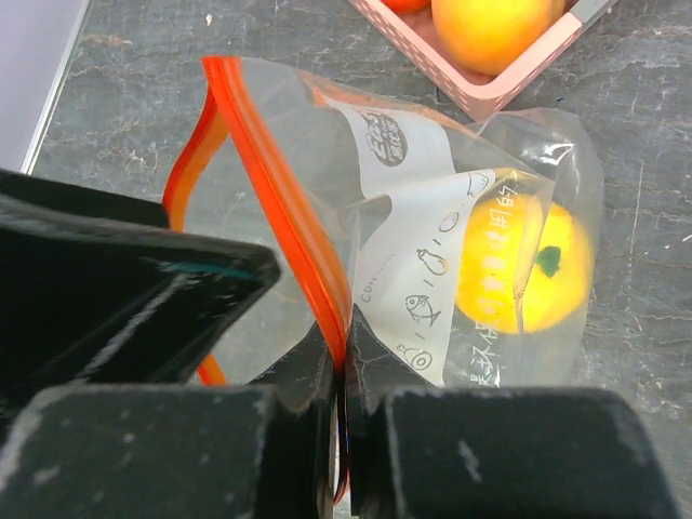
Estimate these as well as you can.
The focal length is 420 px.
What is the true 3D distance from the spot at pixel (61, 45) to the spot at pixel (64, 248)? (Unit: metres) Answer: About 0.496m apart.
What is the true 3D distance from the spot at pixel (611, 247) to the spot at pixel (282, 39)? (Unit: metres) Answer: About 0.312m apart.
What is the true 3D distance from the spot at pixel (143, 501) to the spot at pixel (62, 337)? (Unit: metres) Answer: About 0.083m apart.
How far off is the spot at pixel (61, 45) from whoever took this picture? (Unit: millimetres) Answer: The spot at pixel (61, 45) sits about 453mm away.
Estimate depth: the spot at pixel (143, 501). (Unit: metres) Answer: It's roughly 0.029m from the lens.
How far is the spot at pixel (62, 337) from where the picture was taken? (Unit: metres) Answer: The depth is 0.095m.
